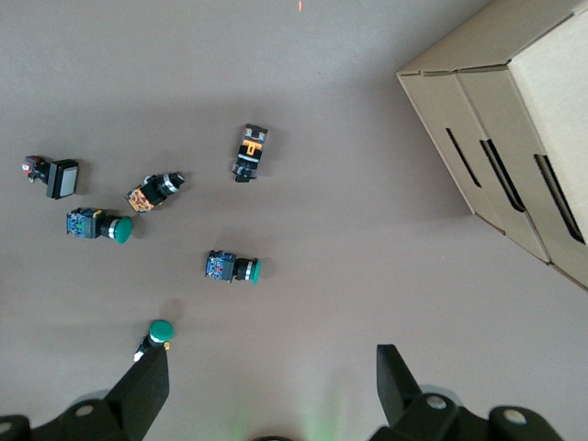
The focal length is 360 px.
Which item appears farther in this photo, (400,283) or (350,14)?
(400,283)

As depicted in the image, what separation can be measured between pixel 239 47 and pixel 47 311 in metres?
0.51

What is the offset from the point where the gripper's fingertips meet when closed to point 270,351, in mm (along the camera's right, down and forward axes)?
(-34, 165, 453)

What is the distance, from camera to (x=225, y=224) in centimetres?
52.8

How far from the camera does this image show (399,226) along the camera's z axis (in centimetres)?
54.0

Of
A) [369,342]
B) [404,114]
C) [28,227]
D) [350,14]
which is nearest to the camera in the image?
[350,14]

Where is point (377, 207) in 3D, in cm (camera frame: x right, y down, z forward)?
(12.0, -2.2, 52.7)

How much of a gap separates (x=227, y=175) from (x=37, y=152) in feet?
0.85

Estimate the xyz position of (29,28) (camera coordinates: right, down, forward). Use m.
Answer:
(-0.321, -0.234, 0.426)

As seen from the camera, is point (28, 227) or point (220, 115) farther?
point (28, 227)

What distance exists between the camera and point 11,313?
56.9 cm

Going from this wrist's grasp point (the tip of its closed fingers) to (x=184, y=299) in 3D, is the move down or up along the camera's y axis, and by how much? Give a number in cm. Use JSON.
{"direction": "down", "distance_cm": 6.4}

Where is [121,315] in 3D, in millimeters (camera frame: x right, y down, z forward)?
(-286, 153, 579)

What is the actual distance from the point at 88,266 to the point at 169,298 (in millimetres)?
131

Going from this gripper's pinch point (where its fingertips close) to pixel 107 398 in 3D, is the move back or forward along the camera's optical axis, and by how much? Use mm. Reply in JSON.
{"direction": "back", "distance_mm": 47}

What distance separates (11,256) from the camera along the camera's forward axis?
0.53 meters

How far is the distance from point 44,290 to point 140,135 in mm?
304

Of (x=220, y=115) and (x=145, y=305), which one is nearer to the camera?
(x=220, y=115)

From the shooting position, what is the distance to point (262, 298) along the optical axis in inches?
22.70

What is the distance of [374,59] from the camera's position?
1.485 ft

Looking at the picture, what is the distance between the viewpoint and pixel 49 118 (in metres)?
0.46

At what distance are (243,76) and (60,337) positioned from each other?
519 mm

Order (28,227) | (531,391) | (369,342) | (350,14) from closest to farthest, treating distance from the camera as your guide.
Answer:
(350,14) → (28,227) → (369,342) → (531,391)

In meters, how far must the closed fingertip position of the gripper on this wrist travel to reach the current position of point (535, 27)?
0.28

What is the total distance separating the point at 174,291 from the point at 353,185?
1.070 ft

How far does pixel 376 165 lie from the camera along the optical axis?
1.654 ft

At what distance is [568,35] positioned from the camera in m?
0.22
